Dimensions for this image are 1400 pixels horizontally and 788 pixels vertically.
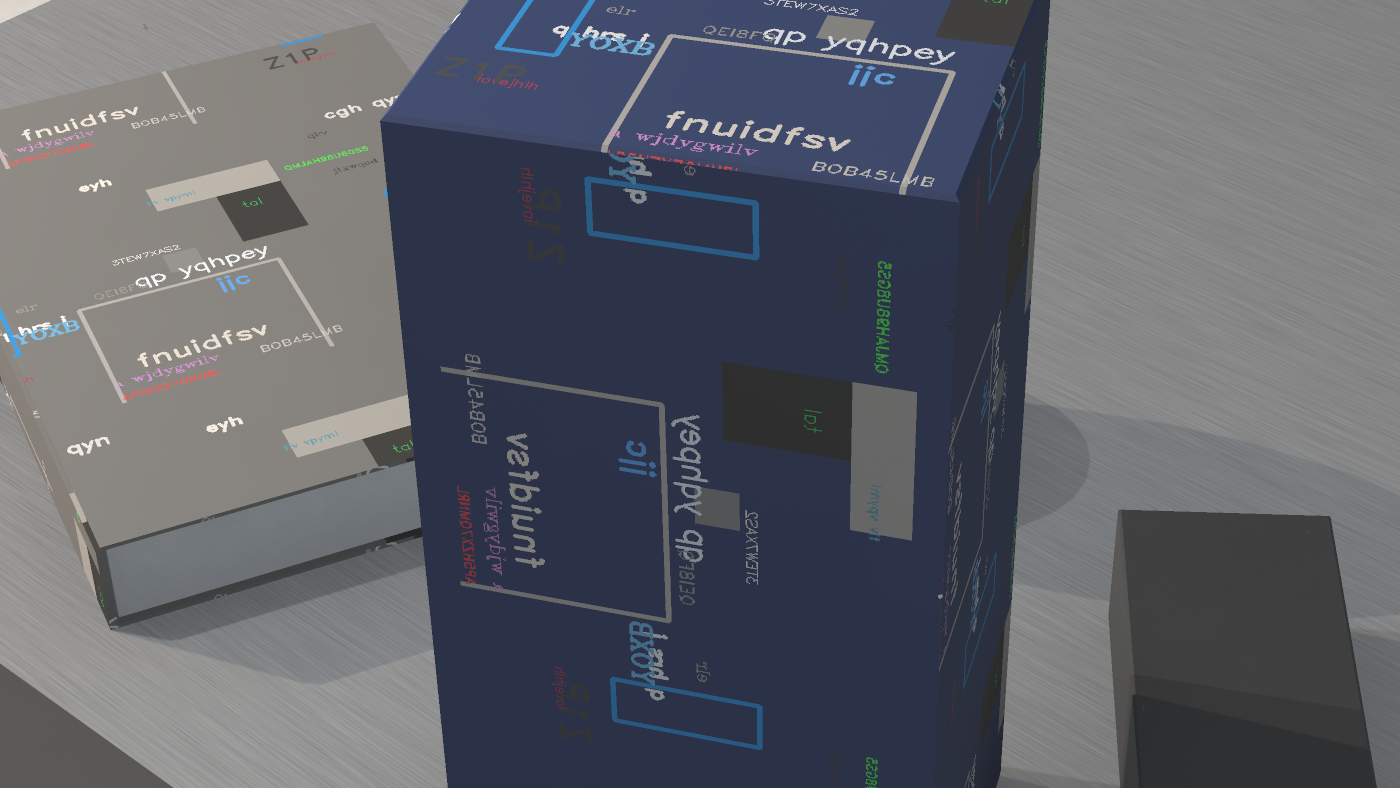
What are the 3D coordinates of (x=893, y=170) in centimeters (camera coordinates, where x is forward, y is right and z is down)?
(39.2, 2.7, -3.1)

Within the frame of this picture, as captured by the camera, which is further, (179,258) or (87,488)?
(179,258)

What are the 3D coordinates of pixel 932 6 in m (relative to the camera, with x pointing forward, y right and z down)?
(0.430, 0.036, -0.060)

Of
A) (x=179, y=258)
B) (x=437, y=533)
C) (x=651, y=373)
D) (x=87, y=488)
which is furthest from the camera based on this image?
(x=179, y=258)

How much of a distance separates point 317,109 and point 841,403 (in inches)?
12.86

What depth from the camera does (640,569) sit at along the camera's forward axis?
1.459 ft

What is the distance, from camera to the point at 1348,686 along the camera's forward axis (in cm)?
52.1

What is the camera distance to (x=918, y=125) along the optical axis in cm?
40.2

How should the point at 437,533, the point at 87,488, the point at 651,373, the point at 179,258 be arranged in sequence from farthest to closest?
the point at 179,258
the point at 87,488
the point at 437,533
the point at 651,373

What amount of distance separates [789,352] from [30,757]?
0.719ft

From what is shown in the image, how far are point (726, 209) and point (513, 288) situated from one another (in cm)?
3.9

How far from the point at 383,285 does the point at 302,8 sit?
0.178 metres

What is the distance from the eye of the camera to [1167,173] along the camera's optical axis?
0.719 metres

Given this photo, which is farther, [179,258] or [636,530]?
[179,258]

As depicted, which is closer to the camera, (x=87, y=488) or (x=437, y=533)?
(x=437, y=533)

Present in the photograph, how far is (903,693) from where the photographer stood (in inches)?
17.49

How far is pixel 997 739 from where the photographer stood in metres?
0.531

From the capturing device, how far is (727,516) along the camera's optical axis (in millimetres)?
433

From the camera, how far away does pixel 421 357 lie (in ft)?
1.416

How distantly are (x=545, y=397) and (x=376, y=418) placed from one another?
18.1cm

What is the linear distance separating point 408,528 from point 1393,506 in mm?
215

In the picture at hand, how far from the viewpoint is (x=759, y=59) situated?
418 millimetres

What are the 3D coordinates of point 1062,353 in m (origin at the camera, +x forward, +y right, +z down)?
(0.657, 0.085, -0.010)
